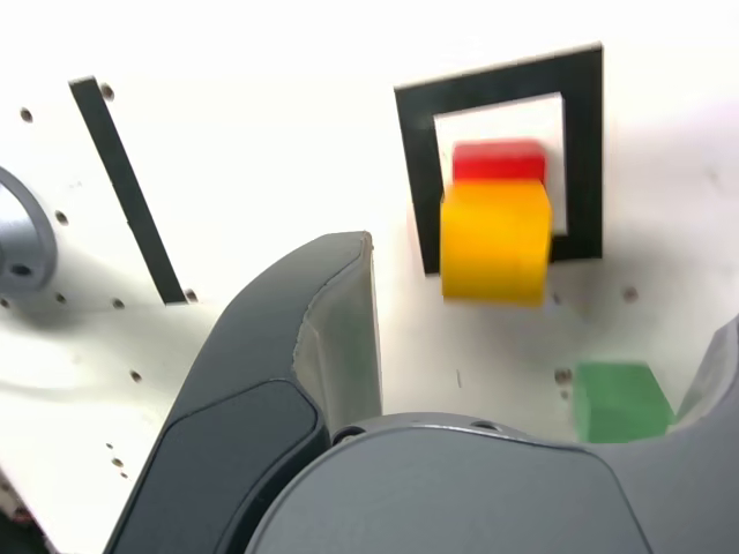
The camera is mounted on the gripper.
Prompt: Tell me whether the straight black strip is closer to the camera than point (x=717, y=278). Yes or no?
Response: No

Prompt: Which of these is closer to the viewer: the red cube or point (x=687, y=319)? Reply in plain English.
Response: Looks like the red cube.

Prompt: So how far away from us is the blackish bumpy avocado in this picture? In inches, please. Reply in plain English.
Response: I can't see the blackish bumpy avocado here.

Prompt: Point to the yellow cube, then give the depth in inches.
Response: (x=495, y=241), 6.7 inches

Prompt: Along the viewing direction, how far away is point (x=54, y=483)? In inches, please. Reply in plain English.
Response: Close to 17.9 inches.

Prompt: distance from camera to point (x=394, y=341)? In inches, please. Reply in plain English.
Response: It's roughly 11.5 inches from the lens.

